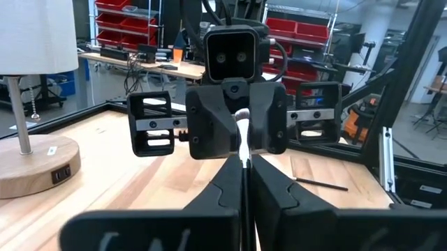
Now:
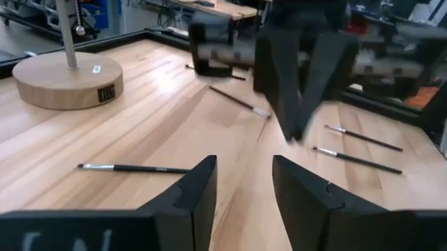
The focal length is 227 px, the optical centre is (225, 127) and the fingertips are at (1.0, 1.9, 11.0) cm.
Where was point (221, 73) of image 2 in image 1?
[163, 152]
